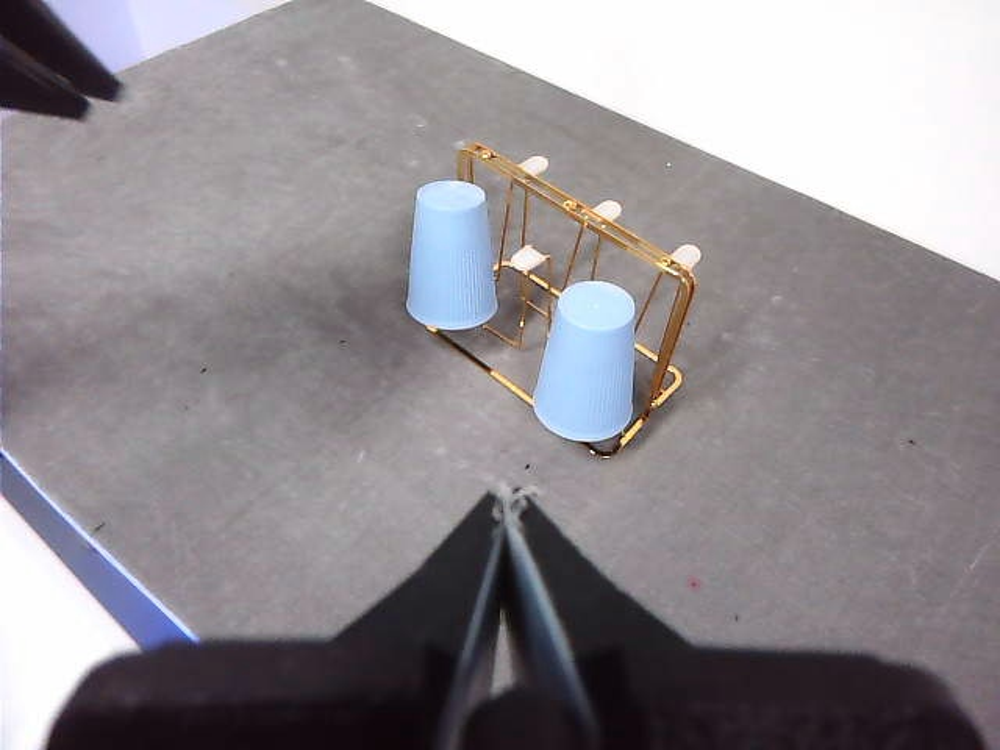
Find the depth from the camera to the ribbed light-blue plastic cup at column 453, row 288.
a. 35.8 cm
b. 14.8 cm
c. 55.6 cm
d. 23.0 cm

c. 55.6 cm

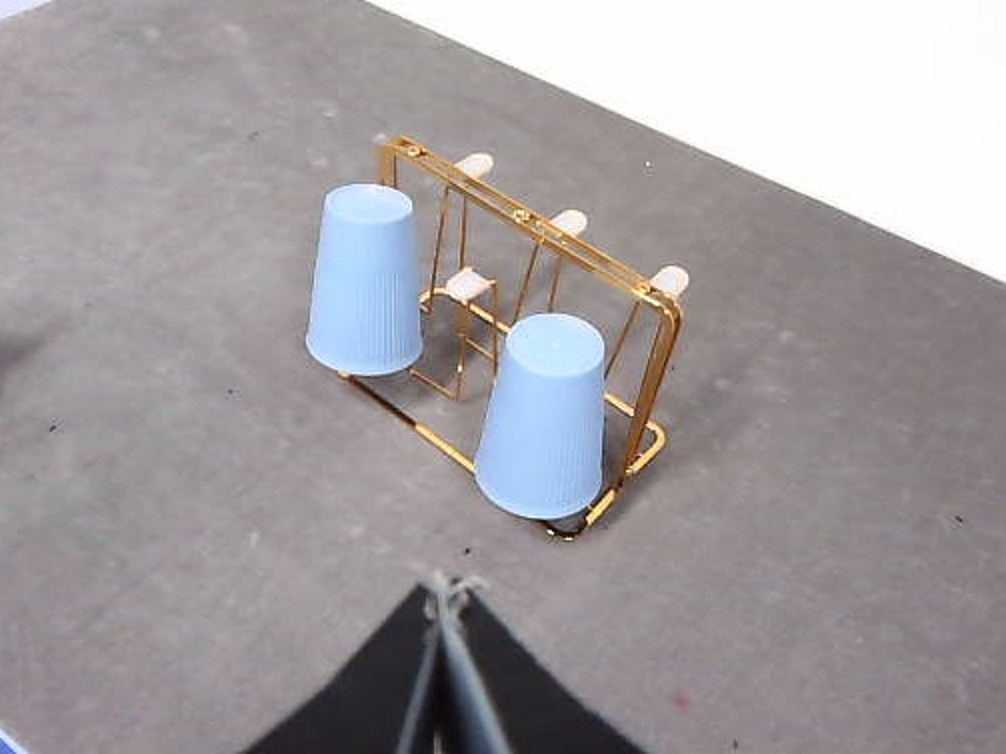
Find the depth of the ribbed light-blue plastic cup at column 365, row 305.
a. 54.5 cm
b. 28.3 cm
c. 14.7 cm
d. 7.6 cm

a. 54.5 cm

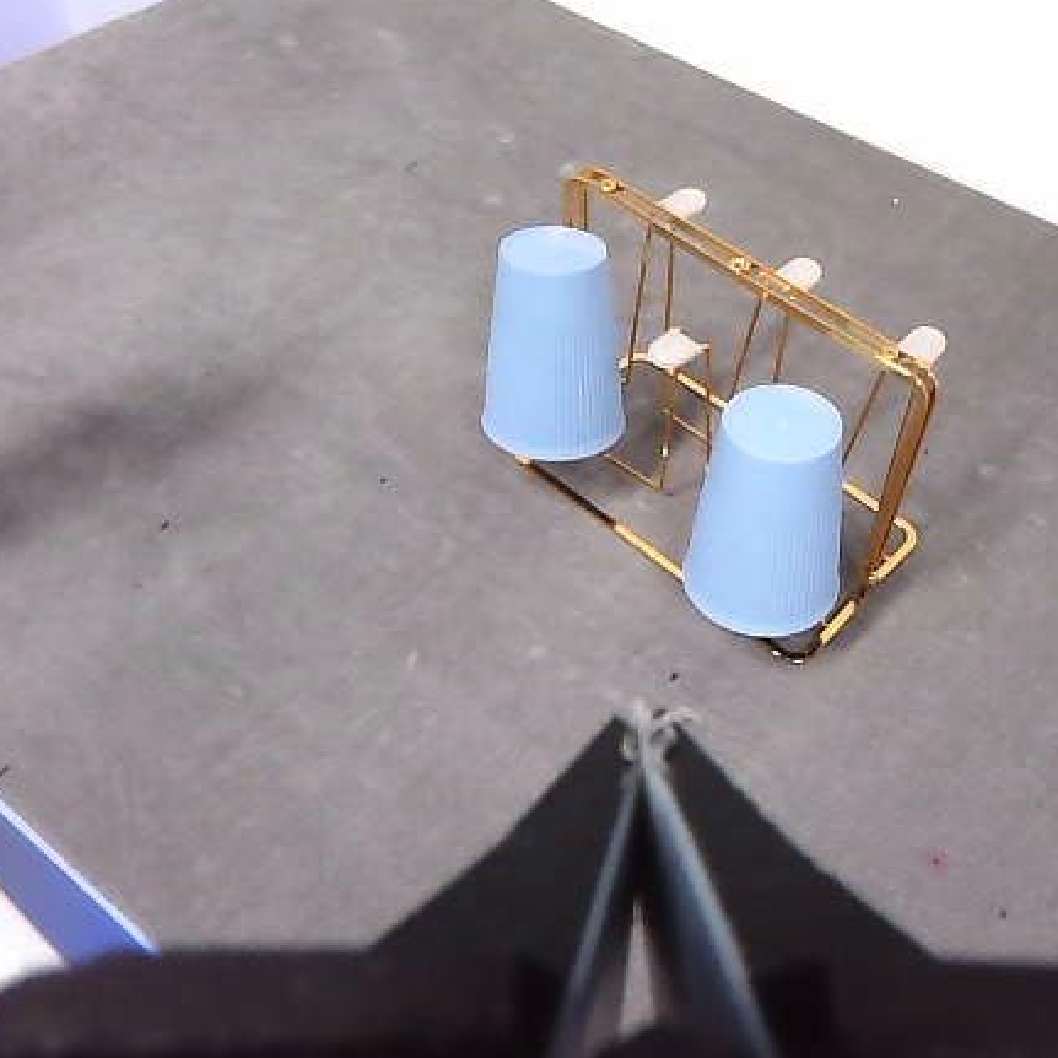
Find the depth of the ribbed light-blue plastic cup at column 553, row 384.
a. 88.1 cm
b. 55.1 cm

b. 55.1 cm

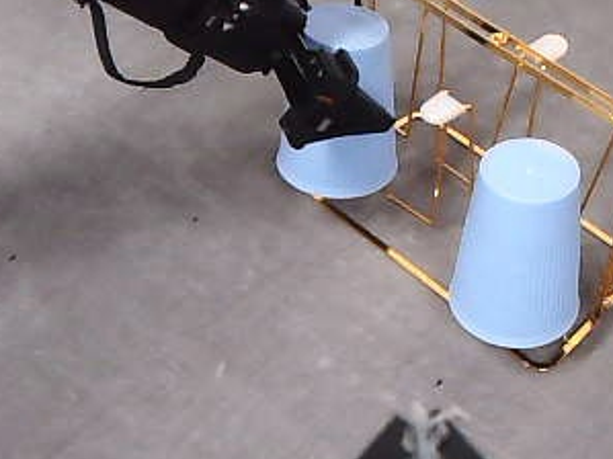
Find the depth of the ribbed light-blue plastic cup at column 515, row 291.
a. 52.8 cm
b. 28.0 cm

a. 52.8 cm

